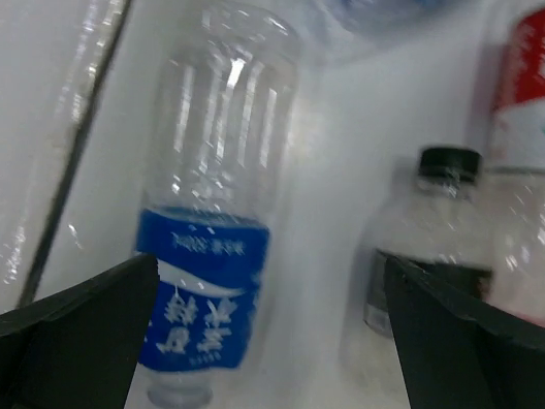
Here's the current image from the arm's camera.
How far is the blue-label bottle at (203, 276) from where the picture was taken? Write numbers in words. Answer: eighteen centimetres
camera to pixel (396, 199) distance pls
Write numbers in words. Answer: twenty-five centimetres
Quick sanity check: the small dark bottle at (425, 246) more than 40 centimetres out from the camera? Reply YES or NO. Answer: NO
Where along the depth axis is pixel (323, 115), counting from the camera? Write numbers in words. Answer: twenty-four centimetres
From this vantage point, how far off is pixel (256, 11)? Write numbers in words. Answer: twenty-three centimetres
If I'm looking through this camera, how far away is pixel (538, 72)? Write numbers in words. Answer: twenty-one centimetres
